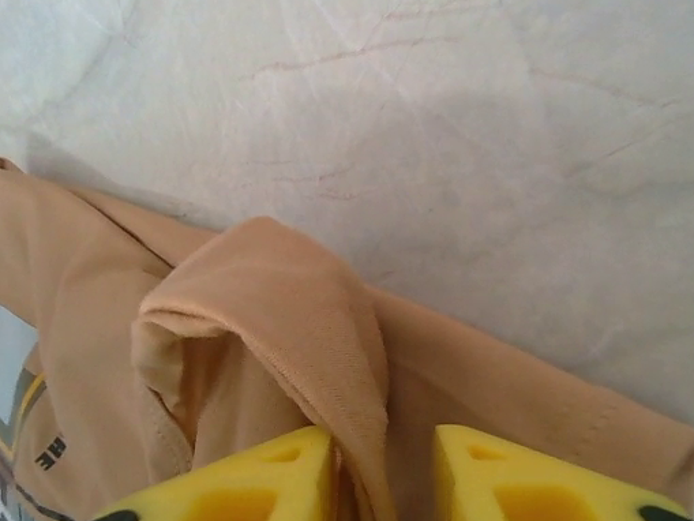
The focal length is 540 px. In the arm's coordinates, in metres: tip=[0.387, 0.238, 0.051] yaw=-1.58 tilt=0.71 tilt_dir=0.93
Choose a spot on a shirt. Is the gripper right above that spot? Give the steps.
Shirt: pixel (287, 318)
Spot straight below the gripper: (384, 453)
Error right in the image ≈ -0.016 m
Error up in the image ≈ 0.023 m
Image right, in the arm's axes = (cos(yaw), sin(yaw)) = (cos(-1.58), sin(-1.58)) = (-0.009, -1.000)
Image up, in the arm's axes = (-sin(yaw), cos(yaw)) = (1.000, -0.009)
Move = error right * image right + error up * image up = -0.016 * (-0.009, -1.000) + 0.023 * (1.000, -0.009) = (0.023, 0.016) m
Target = tip + move = (0.387, 0.238) + (0.023, 0.016) = (0.410, 0.254) m
Length of the move = sqrt(0.023^2 + 0.016^2) = 0.028 m
Lined up (within 0.02 m)? 0.028 >= 0.02, so no
